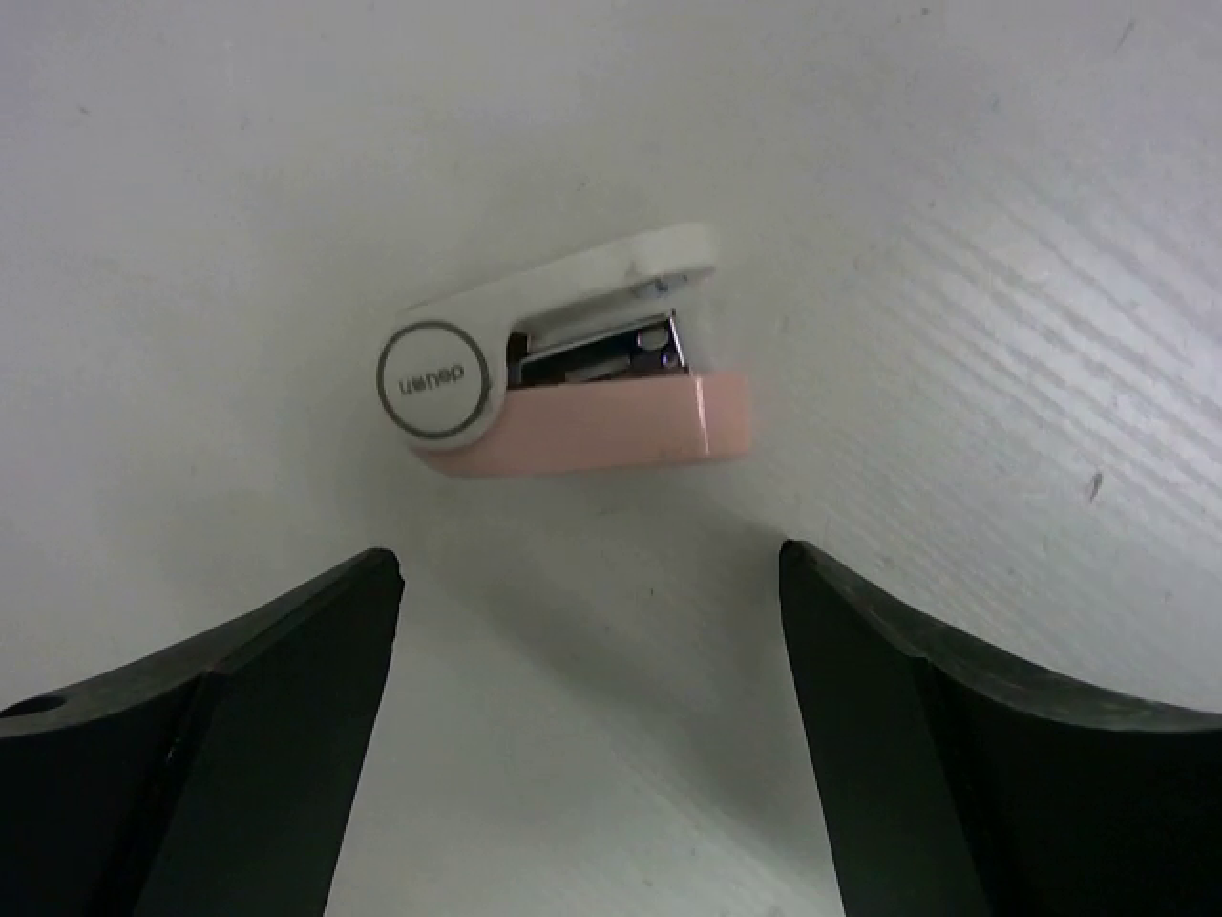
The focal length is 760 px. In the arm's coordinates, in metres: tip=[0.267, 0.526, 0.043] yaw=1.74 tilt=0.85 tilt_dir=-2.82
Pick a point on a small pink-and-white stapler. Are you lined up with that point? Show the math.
Small pink-and-white stapler: at (558, 367)
Where the gripper would land, going straight down: (597, 554)
Error right in the picture ≈ -0.002 m
Error up in the picture ≈ 0.038 m
Picture right, in the arm's axes = (cos(yaw), sin(yaw)) = (cos(1.74), sin(1.74)) = (-0.168, 0.986)
Picture up, in the arm's axes = (-sin(yaw), cos(yaw)) = (-0.986, -0.168)
Move = error right × picture right + error up × picture up = -0.002 × (-0.168, 0.986) + 0.038 × (-0.986, -0.168) = (-0.037, -0.008) m
New position = tip + move = (0.267, 0.526) + (-0.037, -0.008) = (0.230, 0.518) m
Distance to move = √((-0.037)² + (-0.008)²) = 0.038 m
Lined up (within 0.02 m)? 0.038 ≥ 0.02, so no
